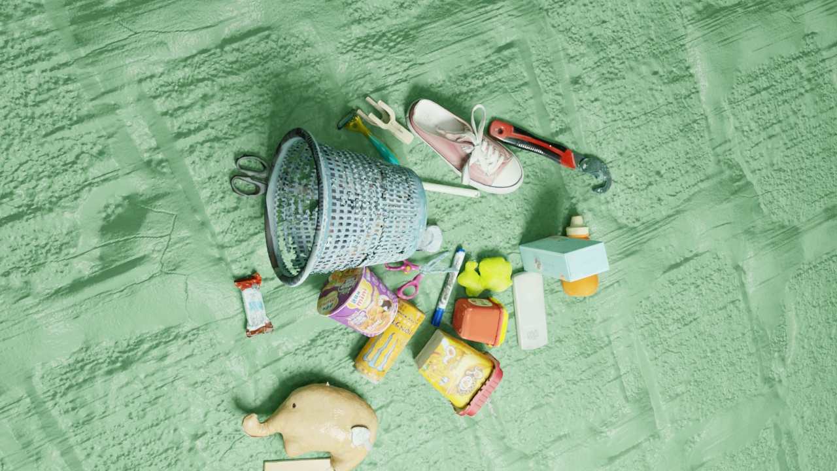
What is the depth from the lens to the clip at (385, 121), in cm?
97.0
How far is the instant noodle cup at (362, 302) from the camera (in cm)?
98.7
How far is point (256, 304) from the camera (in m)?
0.961
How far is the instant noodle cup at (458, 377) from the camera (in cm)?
105.8
